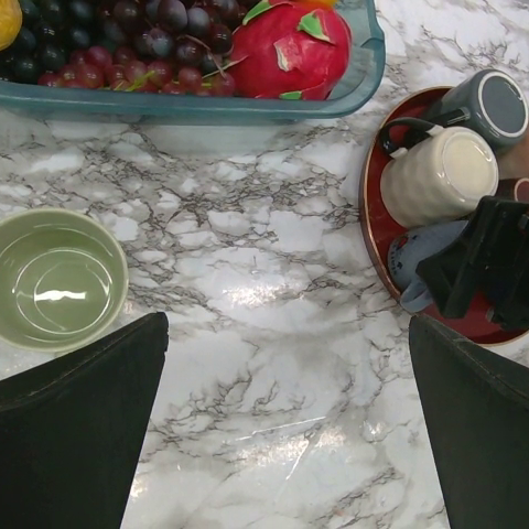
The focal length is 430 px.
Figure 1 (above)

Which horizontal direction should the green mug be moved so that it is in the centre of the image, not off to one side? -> right
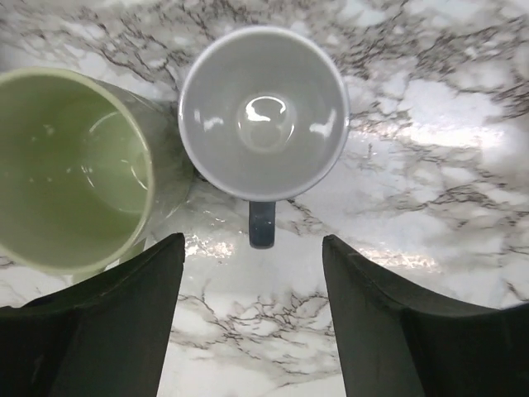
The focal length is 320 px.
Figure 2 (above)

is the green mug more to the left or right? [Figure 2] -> left
